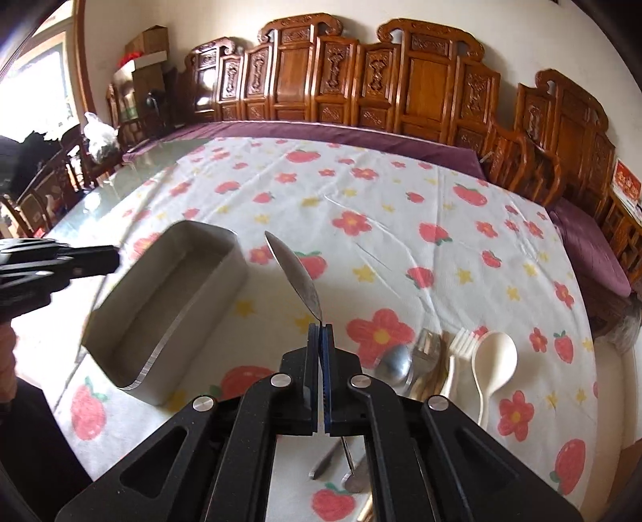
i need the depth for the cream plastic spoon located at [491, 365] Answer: approx. 19.4 cm
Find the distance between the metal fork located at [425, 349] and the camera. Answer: approx. 22.2 cm
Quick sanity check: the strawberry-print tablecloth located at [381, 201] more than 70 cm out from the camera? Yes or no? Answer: no
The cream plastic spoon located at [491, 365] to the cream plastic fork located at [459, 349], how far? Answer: approx. 4.1 cm
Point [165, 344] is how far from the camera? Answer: approx. 17.3 cm
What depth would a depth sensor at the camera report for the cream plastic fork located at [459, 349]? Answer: approx. 21.7 cm
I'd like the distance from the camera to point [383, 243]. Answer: approx. 32.6 cm
